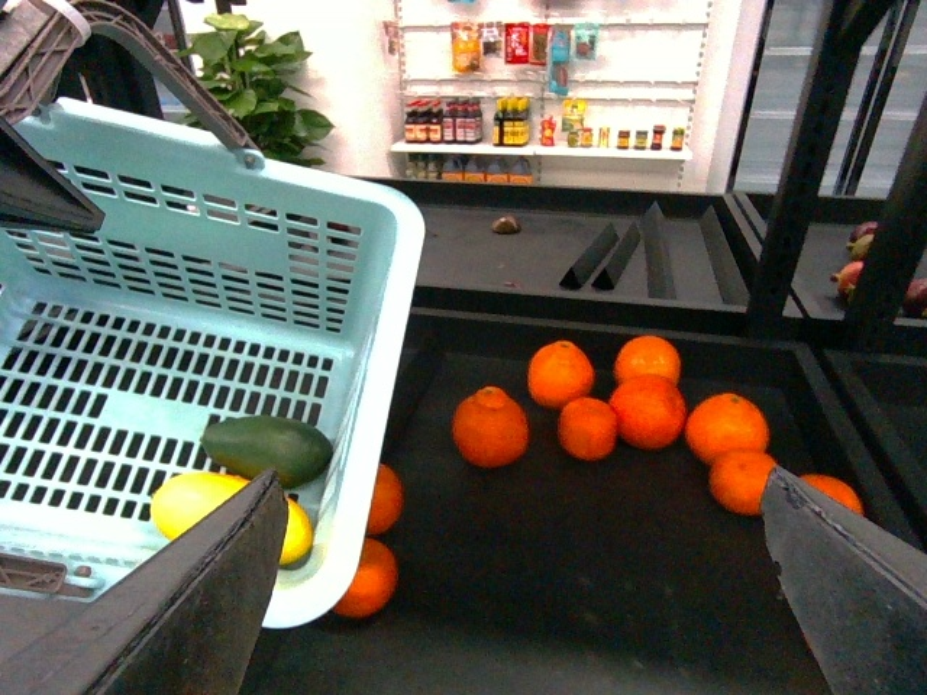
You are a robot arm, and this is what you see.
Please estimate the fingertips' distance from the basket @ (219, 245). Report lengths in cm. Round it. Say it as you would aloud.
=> Forty-three centimetres.
